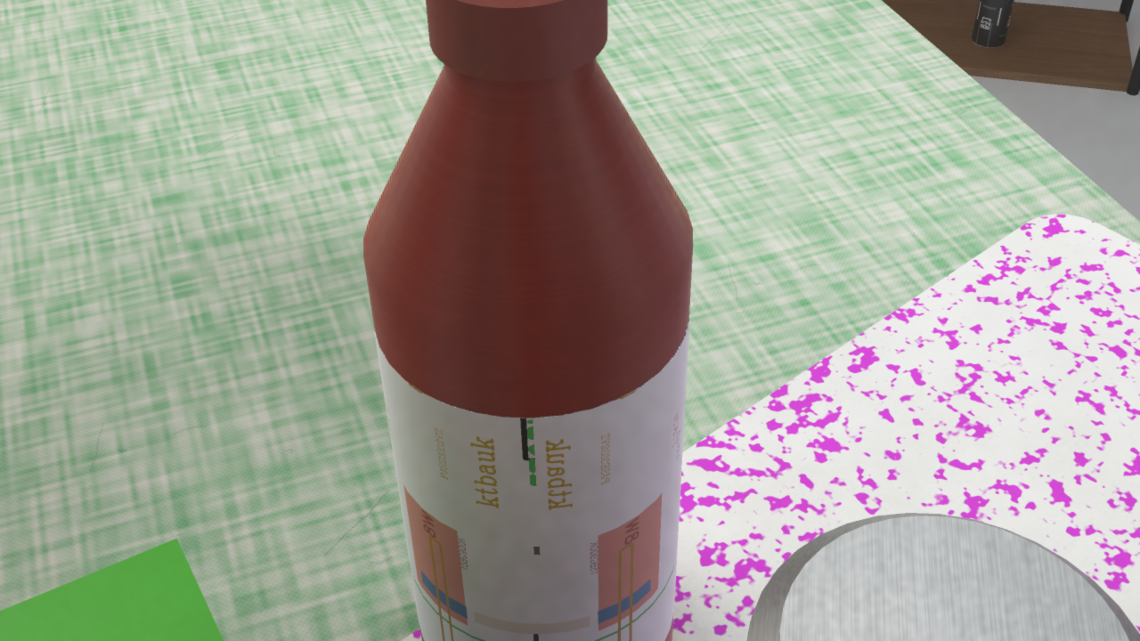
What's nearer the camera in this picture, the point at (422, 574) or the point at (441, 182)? the point at (441, 182)
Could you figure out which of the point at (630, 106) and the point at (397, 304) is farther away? the point at (630, 106)
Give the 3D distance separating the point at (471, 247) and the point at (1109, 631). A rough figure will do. ~114 millimetres
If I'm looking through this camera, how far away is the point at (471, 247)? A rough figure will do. ~228 millimetres
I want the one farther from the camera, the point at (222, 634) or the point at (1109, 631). the point at (222, 634)
